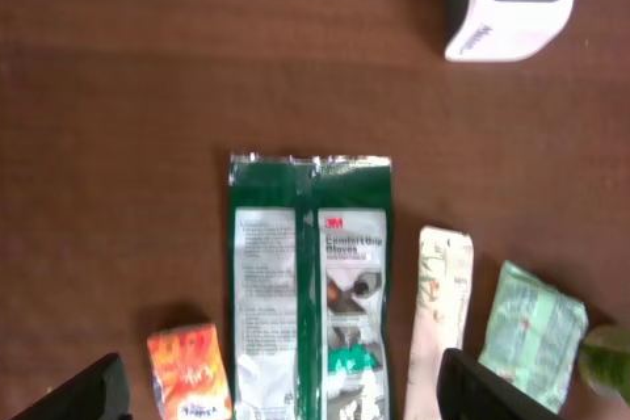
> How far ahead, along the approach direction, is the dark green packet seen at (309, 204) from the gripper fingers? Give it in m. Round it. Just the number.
0.26
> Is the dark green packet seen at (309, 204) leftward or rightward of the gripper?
right
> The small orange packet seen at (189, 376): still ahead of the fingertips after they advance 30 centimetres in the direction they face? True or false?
false
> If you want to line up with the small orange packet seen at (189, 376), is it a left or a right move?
left
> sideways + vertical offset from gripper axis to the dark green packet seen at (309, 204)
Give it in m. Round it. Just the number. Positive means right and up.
[0.02, -0.07]
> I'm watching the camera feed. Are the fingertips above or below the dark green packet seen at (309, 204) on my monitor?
below
